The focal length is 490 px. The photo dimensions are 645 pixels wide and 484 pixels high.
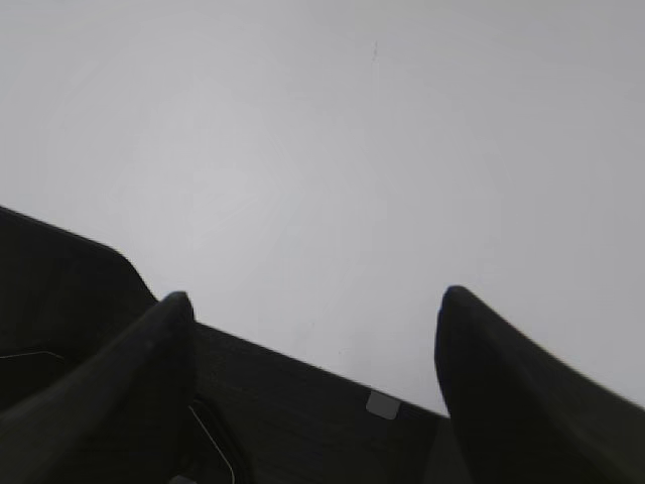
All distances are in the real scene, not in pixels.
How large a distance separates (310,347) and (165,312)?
0.21 m

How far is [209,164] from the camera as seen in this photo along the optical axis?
33.5cm

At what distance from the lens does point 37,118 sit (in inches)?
13.28

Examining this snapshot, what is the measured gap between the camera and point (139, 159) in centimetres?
33.3

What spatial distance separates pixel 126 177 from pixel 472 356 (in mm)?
285

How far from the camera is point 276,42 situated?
0.37 m

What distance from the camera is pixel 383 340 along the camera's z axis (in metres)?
0.30

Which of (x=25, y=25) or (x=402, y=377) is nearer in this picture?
(x=402, y=377)

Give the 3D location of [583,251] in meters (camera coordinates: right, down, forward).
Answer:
(0.172, 0.019, 0.332)

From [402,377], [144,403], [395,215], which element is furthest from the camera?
[395,215]

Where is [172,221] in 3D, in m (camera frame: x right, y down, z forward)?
(-0.098, -0.001, 0.321)

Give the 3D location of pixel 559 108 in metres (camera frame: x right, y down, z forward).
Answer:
(0.174, -0.085, 0.368)

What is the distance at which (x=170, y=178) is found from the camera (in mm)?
330

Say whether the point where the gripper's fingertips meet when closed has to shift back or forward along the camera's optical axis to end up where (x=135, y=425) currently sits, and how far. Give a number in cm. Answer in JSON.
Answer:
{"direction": "back", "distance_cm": 3.7}

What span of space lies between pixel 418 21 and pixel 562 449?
37.3 centimetres

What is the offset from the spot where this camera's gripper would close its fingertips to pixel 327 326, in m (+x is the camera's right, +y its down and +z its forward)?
(0.003, 0.038, 0.184)

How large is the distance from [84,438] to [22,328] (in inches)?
42.50

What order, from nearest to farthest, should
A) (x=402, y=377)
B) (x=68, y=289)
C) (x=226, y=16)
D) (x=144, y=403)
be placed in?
(x=144, y=403) < (x=402, y=377) < (x=226, y=16) < (x=68, y=289)

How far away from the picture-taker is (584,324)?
316 mm

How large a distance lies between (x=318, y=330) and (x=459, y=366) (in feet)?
0.67

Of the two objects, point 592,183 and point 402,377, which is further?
point 592,183

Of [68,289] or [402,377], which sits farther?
[68,289]

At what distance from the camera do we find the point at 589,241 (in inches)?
13.20

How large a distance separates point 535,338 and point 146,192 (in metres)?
0.27

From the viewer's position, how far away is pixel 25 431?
6.6 centimetres

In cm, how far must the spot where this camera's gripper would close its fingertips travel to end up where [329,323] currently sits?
18.8

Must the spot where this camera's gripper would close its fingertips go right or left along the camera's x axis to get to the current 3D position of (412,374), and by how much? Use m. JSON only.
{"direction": "right", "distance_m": 0.054}
